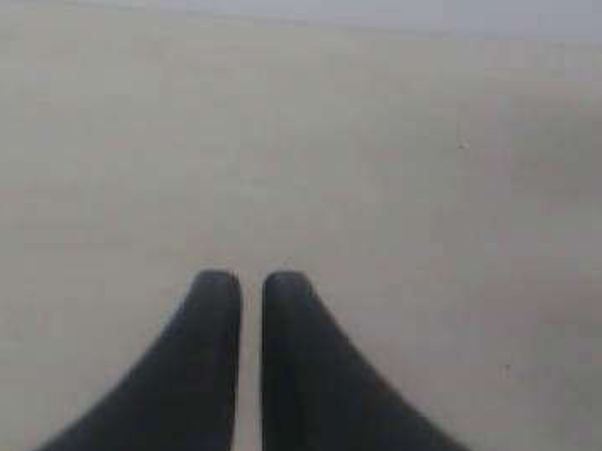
Let me check the distance from the point at (508, 88) to the point at (153, 364). Measure in centimeters.
Best guess: 56.1 centimeters.
Tell me how far into the scene the point at (98, 210) sits, measured from the camera. Measure in centimeters.
Estimated at 44.9 centimeters.
depth from camera for the point at (597, 446)
Measure in centimeters.
I'd say 35.9 centimeters.
In this picture, how far from the camera is the point at (153, 364)? Measure in centimeters.
I'd estimate 8.7 centimeters.
Report the depth value at the point at (508, 88). Measure in centimeters.
Looks like 61.0 centimeters.
Say which is nearer to the lens: the point at (386, 399) or the point at (110, 264).
The point at (386, 399) is in front.
Distance, the point at (110, 264) to the point at (98, 210)? Measure in centimeters.
Looks like 4.5 centimeters.
Report the depth value at the point at (361, 429). Measure in centimeters.
The depth is 7.8 centimeters.
